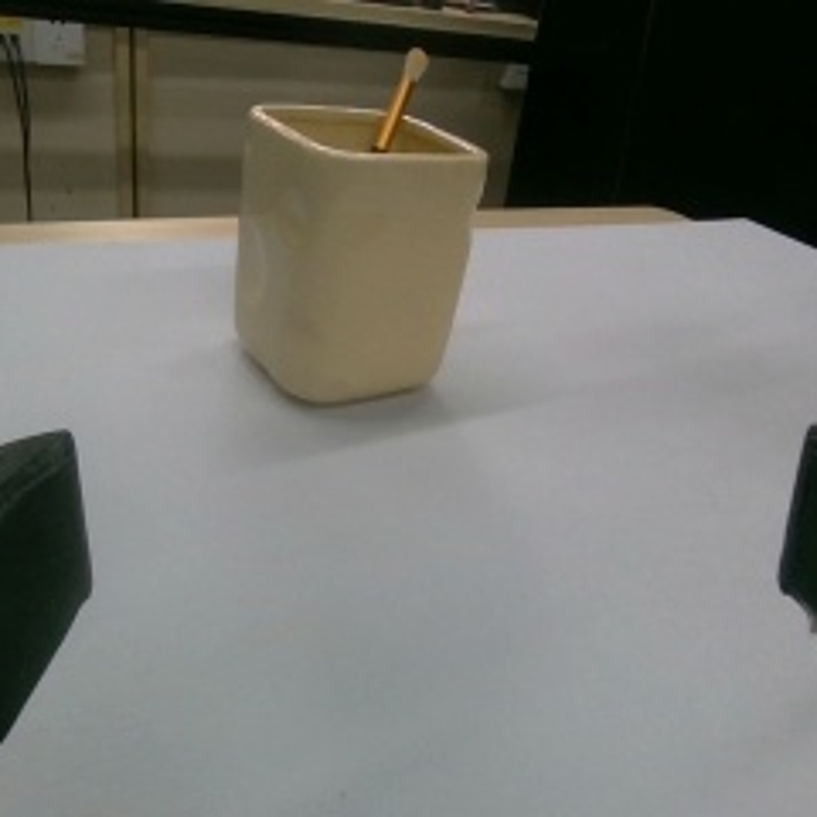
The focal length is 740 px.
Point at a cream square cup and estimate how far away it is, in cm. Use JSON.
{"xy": [352, 257], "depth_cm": 28.0}
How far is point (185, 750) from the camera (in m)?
0.180
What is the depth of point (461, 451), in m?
0.309
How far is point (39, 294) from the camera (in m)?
0.377
